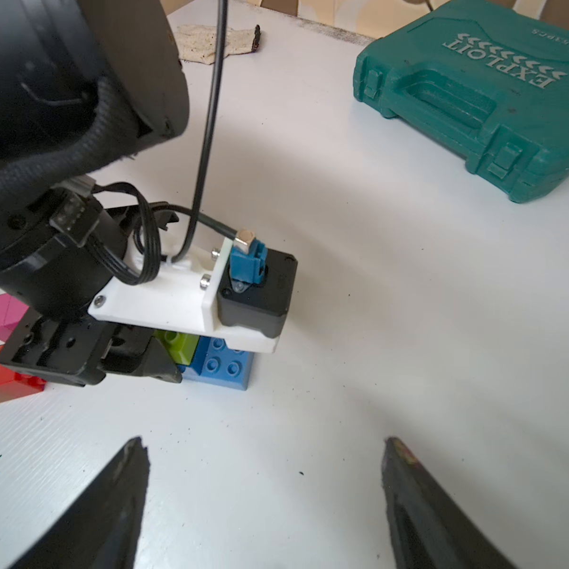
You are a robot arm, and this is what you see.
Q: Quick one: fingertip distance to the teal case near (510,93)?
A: 376 mm.
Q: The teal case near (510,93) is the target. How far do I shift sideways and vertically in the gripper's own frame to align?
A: Right by 230 mm, up by 100 mm.
